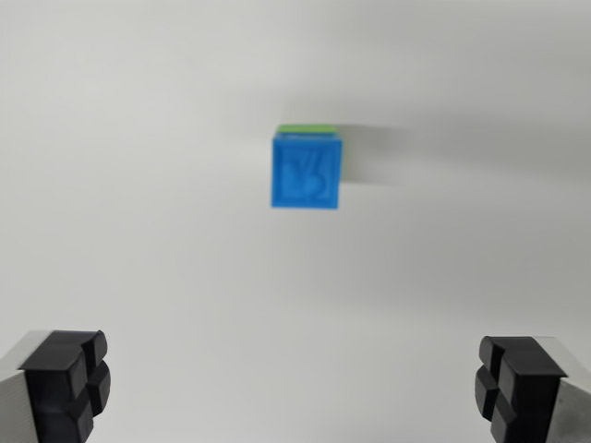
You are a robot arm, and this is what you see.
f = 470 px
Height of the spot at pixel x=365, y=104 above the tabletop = 0 mm
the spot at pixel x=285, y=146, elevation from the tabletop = 104 mm
